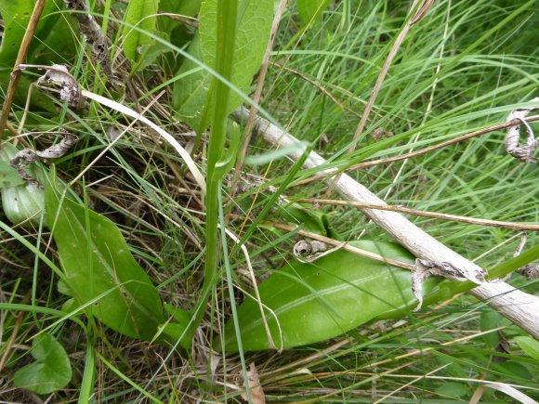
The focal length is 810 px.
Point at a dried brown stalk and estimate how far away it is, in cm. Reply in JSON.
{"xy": [340, 245], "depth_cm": 41.5}
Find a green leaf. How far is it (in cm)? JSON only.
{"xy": [325, 298], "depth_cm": 41.5}
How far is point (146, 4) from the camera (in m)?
0.426
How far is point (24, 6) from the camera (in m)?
0.419
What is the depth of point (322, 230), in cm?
42.7
